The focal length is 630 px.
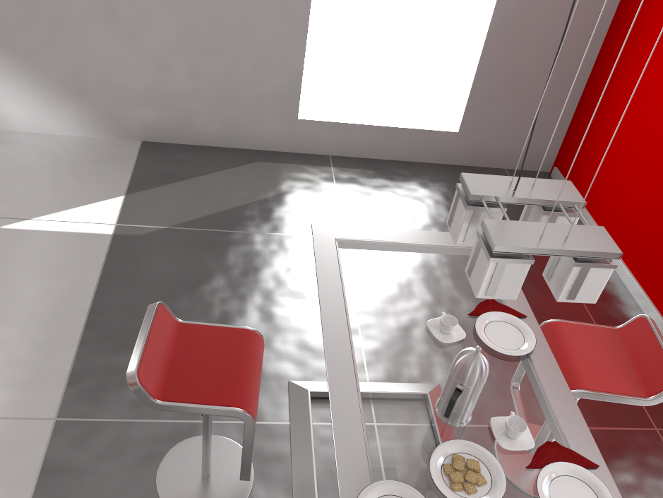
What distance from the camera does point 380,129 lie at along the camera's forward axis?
4.99 meters

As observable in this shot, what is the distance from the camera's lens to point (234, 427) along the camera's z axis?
9.62ft

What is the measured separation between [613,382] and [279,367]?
62.6 inches

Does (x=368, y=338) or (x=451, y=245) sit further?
(x=451, y=245)

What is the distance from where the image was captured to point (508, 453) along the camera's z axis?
5.98ft

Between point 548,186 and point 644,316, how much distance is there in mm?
1385

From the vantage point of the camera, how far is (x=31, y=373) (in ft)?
9.88

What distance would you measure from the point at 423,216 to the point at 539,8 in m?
1.69

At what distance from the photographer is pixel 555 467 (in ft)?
5.88

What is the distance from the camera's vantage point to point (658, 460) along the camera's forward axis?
3.13 m

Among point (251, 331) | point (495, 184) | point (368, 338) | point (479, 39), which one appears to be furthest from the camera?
point (479, 39)

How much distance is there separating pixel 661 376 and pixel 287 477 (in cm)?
159

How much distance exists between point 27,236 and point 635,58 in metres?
4.14

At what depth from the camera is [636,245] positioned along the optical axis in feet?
13.7

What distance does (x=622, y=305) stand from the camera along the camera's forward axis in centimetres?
407

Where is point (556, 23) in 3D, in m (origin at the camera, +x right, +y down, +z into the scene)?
(1.63, -1.64, 4.57)

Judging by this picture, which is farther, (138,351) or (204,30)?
(204,30)

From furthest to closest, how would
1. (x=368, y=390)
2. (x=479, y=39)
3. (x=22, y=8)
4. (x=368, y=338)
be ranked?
(x=479, y=39) > (x=22, y=8) > (x=368, y=338) > (x=368, y=390)

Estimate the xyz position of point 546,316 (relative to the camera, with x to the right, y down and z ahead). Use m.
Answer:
(1.32, 0.41, 3.88)

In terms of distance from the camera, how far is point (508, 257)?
139 centimetres

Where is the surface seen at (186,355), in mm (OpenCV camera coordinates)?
(-530, 389, 2276)

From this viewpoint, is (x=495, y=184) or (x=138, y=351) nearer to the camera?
(x=495, y=184)

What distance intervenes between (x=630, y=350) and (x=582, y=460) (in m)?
0.96
